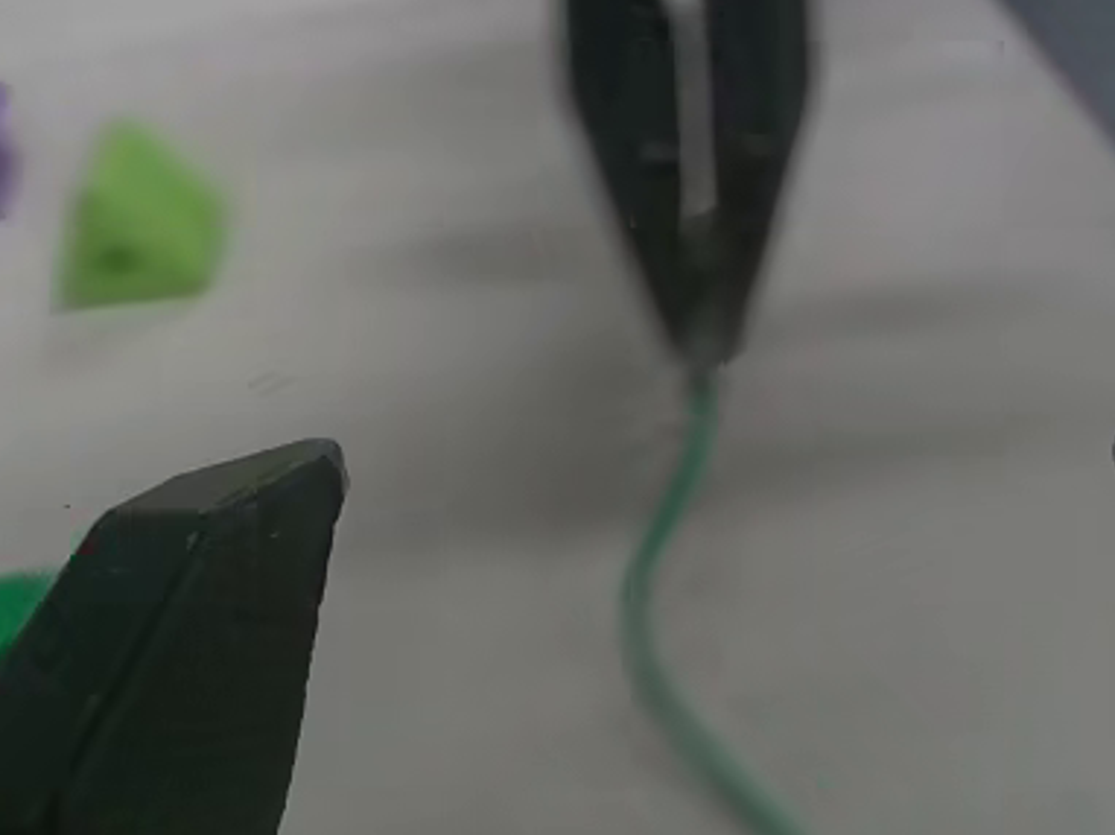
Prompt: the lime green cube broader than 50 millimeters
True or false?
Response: false

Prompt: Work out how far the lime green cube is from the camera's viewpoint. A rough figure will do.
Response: 236 millimeters

